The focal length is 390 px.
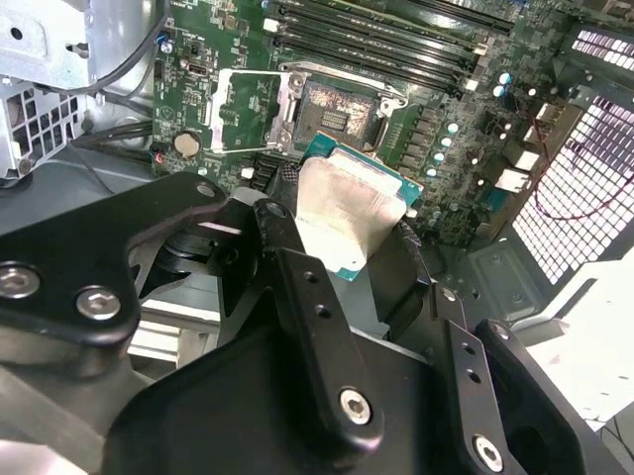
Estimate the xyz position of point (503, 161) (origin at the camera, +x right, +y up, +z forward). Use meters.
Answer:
(0.152, 0.060, 0.314)

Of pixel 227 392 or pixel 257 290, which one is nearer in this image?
pixel 227 392

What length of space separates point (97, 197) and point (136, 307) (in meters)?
0.287

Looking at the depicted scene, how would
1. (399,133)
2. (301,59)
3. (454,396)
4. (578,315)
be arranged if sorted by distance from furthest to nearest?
(399,133) > (301,59) > (578,315) > (454,396)

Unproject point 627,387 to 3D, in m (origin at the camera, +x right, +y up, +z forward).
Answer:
(0.424, -0.206, 0.528)

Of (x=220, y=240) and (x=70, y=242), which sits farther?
(x=220, y=240)

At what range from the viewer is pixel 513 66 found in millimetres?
288

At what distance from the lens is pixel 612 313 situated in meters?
0.458

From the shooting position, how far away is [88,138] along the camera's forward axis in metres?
0.330

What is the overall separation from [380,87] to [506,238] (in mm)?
162

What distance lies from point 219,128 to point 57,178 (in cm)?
15.0

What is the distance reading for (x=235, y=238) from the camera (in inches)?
4.26

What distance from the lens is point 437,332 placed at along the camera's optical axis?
98mm

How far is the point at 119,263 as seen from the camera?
70 mm

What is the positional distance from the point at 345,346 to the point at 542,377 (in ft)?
0.193

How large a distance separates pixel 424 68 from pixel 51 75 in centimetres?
24.3

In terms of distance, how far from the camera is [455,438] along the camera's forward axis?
6.7 cm

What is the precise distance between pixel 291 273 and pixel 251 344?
0.017 m

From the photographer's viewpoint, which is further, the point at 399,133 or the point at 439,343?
the point at 399,133

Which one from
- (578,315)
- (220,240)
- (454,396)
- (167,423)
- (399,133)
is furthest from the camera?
(399,133)

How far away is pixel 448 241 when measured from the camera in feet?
1.254

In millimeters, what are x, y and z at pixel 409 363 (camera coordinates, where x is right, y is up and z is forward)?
(21, -28, 87)

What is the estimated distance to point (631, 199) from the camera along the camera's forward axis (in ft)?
0.728
